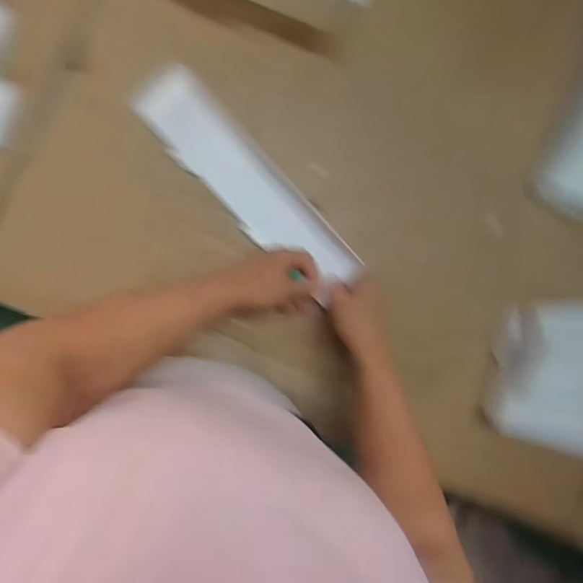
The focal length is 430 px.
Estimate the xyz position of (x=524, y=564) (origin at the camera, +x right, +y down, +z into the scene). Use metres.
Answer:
(0.536, 0.627, 0.999)

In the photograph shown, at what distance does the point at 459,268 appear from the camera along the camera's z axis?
0.57m

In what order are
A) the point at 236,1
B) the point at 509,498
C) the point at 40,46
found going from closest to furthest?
1. the point at 40,46
2. the point at 236,1
3. the point at 509,498

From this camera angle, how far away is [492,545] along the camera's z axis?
1.09 metres

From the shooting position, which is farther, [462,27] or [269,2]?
[269,2]

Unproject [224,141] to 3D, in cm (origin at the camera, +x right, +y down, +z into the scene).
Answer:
(-8.0, -17.7, 51.3)

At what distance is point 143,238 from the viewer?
59.0cm

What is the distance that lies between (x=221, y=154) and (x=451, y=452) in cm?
46.4

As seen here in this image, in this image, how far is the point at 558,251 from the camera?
1.897 feet

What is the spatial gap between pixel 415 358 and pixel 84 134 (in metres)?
0.51

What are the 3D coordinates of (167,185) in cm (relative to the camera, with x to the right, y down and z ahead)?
(-16.5, -14.2, 58.0)

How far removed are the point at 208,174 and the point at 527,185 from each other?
40.3 cm

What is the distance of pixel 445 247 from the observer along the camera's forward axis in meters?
0.57

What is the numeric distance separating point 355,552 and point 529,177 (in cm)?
51.3

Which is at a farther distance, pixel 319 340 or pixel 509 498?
pixel 509 498

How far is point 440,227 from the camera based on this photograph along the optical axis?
0.56 meters

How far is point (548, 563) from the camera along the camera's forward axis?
3.114 ft

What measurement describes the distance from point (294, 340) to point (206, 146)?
0.859 ft

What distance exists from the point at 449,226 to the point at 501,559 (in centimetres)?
94.0

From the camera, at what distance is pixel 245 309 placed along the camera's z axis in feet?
1.58

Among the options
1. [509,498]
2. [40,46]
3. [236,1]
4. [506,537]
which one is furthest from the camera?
[506,537]

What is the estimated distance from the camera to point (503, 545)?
1.05 meters
